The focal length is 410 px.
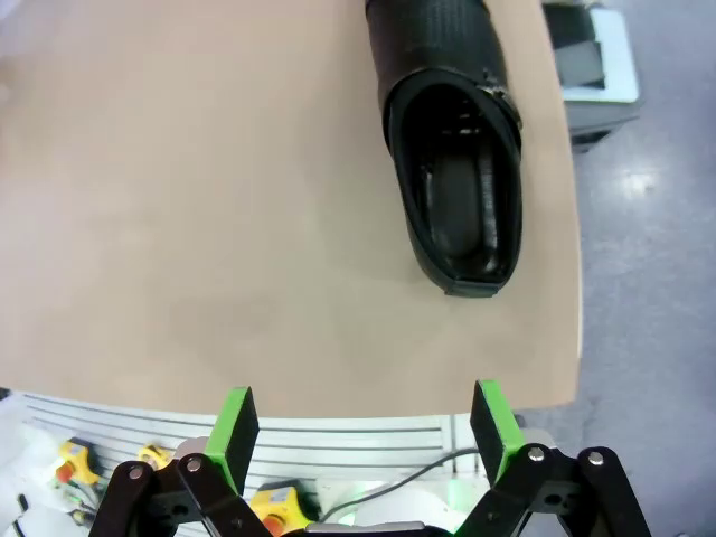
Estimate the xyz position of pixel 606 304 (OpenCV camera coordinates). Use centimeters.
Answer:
(79.4, 8.8, 113.2)

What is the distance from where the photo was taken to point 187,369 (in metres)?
0.38

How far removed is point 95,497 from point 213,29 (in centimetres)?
93.7

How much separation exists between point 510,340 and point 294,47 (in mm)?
294

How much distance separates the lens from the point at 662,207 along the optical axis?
1.02 m

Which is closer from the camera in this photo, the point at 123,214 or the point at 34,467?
the point at 123,214

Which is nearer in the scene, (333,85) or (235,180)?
(333,85)

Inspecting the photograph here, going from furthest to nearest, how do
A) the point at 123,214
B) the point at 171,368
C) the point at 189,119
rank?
1. the point at 171,368
2. the point at 123,214
3. the point at 189,119

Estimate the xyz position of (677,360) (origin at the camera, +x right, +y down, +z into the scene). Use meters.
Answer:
(1.135, 0.297, 1.107)

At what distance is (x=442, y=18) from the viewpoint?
0.21 metres

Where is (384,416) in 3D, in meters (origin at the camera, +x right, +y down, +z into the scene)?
(0.023, 0.125, 0.351)

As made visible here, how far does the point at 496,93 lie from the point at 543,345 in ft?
0.67

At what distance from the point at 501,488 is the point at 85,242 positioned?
0.45 m

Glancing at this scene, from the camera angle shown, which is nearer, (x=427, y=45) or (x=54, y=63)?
(x=427, y=45)

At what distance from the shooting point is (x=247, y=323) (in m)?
0.35

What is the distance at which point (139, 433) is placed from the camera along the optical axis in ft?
2.03

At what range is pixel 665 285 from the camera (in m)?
1.07

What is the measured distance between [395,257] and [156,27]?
318 mm

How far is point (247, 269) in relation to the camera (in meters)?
0.34

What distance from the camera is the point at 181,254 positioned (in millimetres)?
353

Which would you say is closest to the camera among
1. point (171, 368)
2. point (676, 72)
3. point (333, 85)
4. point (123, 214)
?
point (333, 85)

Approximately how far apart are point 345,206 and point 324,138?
0.06 meters

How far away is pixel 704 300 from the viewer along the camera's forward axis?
1040mm
